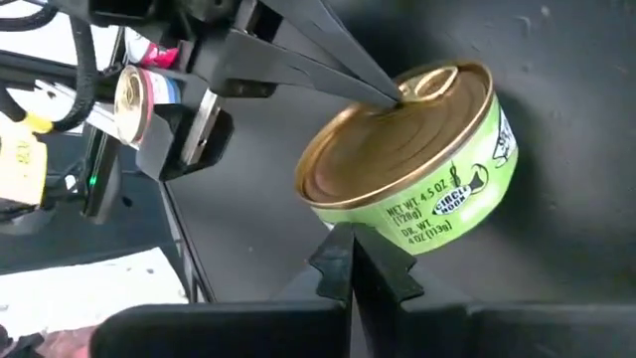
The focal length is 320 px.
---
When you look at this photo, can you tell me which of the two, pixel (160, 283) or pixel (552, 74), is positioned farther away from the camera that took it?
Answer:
pixel (160, 283)
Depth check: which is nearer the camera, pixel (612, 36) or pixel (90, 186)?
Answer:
pixel (612, 36)
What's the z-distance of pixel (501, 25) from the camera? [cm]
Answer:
14.9
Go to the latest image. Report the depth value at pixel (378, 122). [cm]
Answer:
14.8
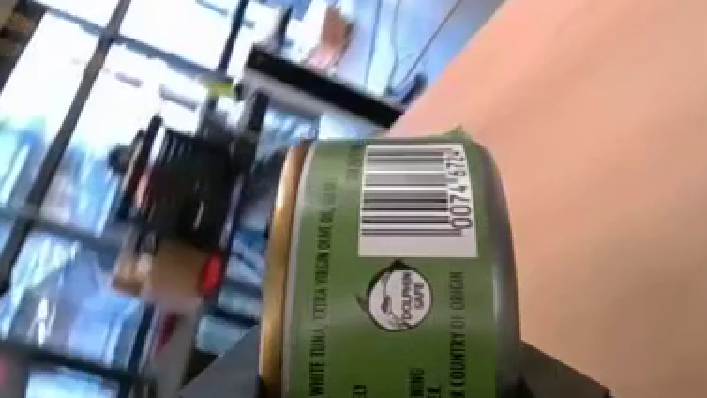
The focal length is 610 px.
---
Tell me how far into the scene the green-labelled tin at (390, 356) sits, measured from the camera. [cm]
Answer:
7.9
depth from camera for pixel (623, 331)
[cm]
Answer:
16.4
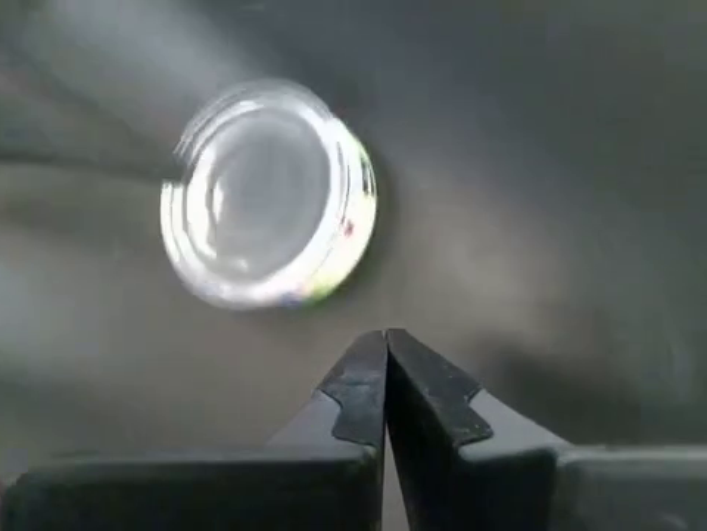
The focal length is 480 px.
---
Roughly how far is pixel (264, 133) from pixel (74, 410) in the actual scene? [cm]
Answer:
19.6
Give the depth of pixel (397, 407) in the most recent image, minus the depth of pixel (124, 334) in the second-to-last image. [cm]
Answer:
-306.3
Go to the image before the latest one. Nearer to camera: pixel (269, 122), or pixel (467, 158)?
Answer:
pixel (467, 158)
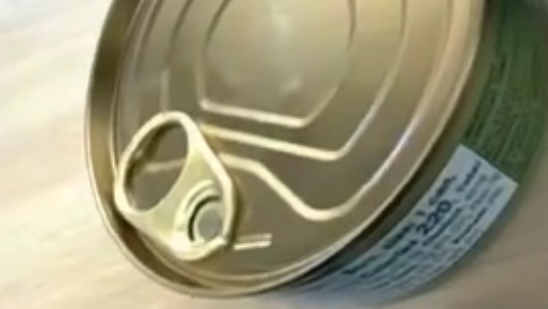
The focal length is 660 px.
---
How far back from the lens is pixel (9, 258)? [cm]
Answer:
22.9
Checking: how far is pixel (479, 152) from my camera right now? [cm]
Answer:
10.2
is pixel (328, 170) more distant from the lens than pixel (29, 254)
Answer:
Nope.
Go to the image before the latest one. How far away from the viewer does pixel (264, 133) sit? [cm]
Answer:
18.2
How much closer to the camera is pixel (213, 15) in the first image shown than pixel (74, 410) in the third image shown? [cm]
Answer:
12.5
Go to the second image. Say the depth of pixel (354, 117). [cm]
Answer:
204.1
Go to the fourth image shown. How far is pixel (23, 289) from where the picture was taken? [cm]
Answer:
22.0
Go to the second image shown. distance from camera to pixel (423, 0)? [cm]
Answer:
324.0
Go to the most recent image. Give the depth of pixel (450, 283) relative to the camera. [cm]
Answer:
12.4
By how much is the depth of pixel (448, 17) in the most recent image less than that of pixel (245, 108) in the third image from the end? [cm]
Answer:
246.2
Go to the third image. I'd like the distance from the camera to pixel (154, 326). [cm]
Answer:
24.3
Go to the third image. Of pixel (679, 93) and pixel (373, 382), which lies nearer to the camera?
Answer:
pixel (373, 382)
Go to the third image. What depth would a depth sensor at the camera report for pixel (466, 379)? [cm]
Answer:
7.8
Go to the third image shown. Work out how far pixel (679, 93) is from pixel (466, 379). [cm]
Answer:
14.3
